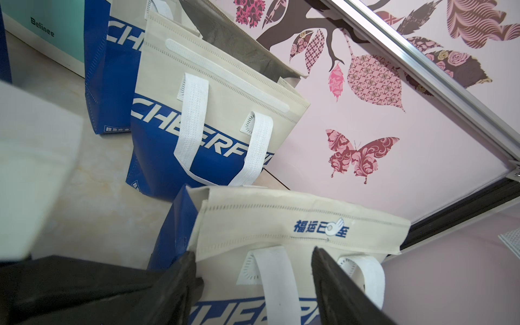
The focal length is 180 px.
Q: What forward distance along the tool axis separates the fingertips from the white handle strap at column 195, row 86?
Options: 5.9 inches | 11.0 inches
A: 5.9 inches
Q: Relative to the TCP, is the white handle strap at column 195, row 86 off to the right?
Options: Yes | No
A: No
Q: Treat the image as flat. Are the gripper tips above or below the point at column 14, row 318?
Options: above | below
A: above
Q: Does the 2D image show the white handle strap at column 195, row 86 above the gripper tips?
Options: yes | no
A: yes
